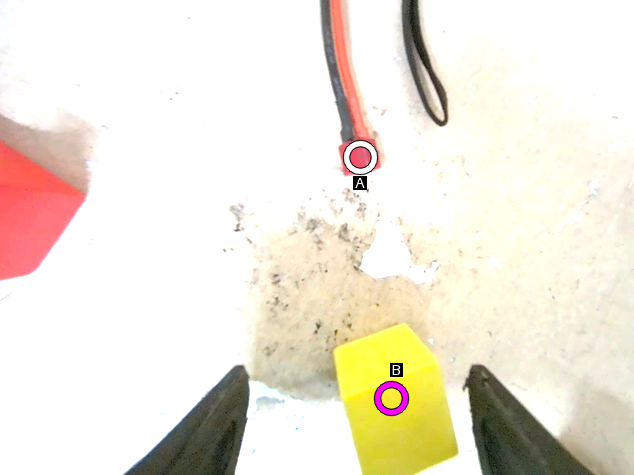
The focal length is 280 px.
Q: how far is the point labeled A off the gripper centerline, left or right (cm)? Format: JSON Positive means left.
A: {"left_cm": -0.2}
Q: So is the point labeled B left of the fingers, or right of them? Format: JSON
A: {"value": "right"}
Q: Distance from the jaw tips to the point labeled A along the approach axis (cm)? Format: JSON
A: {"value_cm": 3.9}
